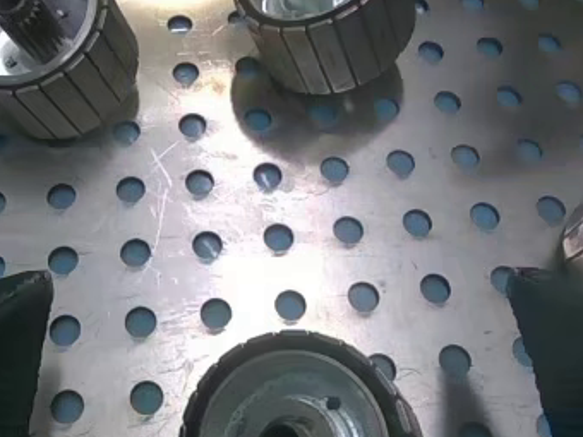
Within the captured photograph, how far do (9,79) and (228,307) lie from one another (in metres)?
0.063

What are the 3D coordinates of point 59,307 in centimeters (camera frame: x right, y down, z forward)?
(-4.7, 1.8, 13.0)

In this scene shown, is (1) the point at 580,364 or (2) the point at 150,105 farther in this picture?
(2) the point at 150,105

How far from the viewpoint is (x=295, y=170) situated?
150 millimetres

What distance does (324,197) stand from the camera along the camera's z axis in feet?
0.485

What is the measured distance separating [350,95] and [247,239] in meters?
0.045

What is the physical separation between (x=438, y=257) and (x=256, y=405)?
0.185ft

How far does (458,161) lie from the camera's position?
15.6 centimetres

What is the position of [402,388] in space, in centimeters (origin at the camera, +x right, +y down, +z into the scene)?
(2.1, 3.3, 13.0)

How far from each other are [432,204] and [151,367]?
6.9cm

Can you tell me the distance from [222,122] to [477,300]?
0.221ft

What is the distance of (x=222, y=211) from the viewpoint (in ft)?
0.471

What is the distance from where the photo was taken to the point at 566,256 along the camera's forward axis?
140 mm

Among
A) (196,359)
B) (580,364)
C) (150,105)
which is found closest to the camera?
(580,364)

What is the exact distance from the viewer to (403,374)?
131 millimetres

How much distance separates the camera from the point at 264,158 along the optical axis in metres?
0.151

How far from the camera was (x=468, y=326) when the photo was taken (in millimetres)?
137

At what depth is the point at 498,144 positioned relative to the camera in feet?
0.518

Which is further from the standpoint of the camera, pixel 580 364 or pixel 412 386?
pixel 412 386

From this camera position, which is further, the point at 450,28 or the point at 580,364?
the point at 450,28

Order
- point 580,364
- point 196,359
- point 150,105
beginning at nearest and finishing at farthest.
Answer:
point 580,364
point 196,359
point 150,105

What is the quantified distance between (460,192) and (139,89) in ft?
0.251

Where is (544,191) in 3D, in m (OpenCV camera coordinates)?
(0.055, -0.006, 0.154)
